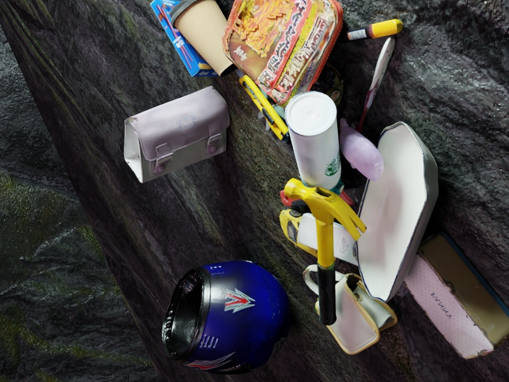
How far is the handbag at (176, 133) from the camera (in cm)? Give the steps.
Edges: (123, 154), (228, 114)
Physical span across the view ≈ 22.7 cm
Apparent span = √((228 − 123)² + (154 − 114)²) = 112 px
Focal length ≈ 540 px
Depth = focal length × physical span / apparent span = 540 × 22.7 / 112 = 109.4 cm
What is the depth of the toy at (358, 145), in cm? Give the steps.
Edges: (341, 118), (378, 179)
Physical span across the view ≈ 10.1 cm
Apparent span = √((378 − 341)² + (179 − 118)²) = 71 px
Depth = focal length × physical span / apparent span = 540 × 10.1 / 71 = 76.8 cm
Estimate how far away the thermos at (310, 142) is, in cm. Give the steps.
Edges: (309, 91), (316, 186)
Physical span across the view ≈ 13.9 cm
Apparent span = √((316 − 309)² + (186 − 91)²) = 95 px
Depth = focal length × physical span / apparent span = 540 × 13.9 / 95 = 79.0 cm
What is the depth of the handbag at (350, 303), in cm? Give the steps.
Edges: (306, 267), (378, 341)
Physical span across the view ≈ 18.8 cm
Apparent span = √((378 − 306)² + (341 − 267)²) = 103 px
Depth = focal length × physical span / apparent span = 540 × 18.8 / 103 = 98.6 cm
